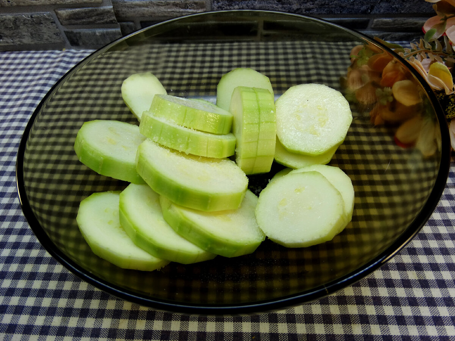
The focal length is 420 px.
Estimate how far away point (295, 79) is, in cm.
31.8
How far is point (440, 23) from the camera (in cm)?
27.6
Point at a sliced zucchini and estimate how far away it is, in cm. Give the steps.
Pixel: (192, 177)
Edges: (136, 159), (243, 195)
Apparent size = √((243 - 136)² + (195 - 159)²) = 113 px
Actual size ≈ 6.1 cm
Depth = focal length · actual size / apparent size = 420 · 6.1 / 113 = 22.7 cm
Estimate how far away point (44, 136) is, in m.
0.262
